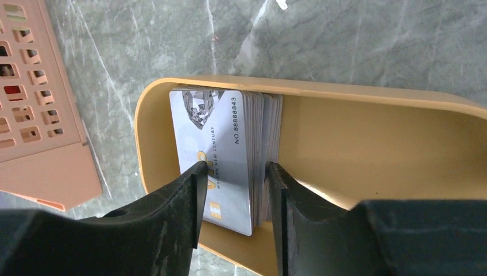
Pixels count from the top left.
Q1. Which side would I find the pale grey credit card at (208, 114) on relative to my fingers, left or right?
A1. Left

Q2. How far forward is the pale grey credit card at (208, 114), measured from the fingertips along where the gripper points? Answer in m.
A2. 0.016 meters

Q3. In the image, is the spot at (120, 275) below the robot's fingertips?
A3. Yes

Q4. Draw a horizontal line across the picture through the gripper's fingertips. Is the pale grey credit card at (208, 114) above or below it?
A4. Above

